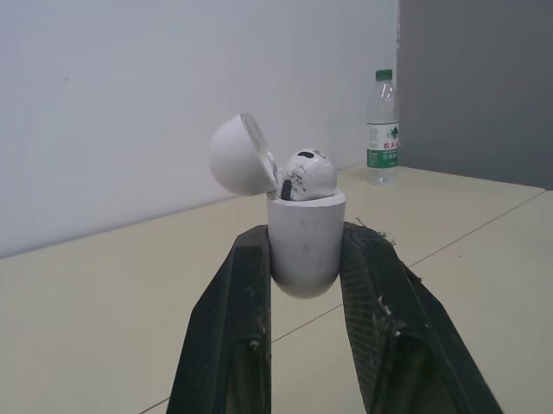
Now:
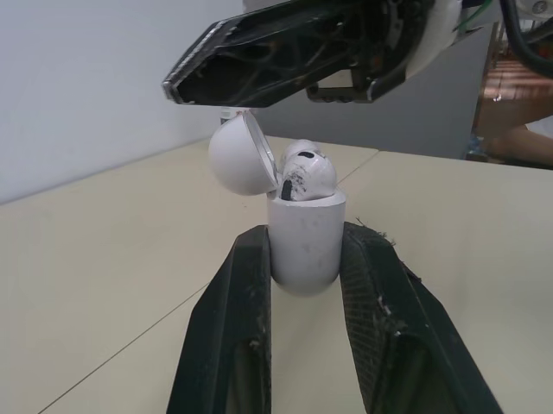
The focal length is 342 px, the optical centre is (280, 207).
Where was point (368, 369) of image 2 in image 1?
on the gripper
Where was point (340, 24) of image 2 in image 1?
moved
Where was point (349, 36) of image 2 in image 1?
out of view
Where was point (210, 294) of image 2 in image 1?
on the gripper
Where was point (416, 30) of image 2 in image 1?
out of view
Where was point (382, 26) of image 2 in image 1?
out of view
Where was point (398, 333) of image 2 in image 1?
on the gripper
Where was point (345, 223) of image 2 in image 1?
on the gripper
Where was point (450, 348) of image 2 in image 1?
on the gripper
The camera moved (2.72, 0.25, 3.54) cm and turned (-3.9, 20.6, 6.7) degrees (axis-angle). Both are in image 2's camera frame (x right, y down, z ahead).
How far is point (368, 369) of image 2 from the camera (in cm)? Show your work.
In image 1: it moves with the camera, so can't triangulate
Depth by eye ≈ 6.9 cm
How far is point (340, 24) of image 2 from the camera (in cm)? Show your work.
In image 1: it moved, so can't triangulate
Depth by eye ≈ 11.7 cm
